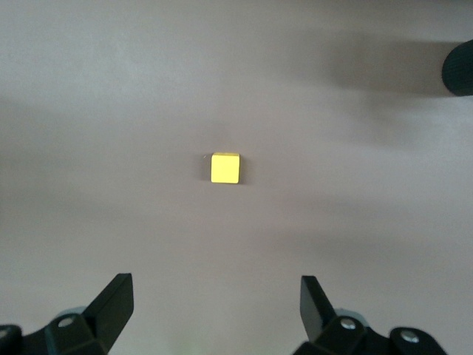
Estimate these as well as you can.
**how far r the fingers from the small bright yellow cube
Give it in mm. Digits only.**
363

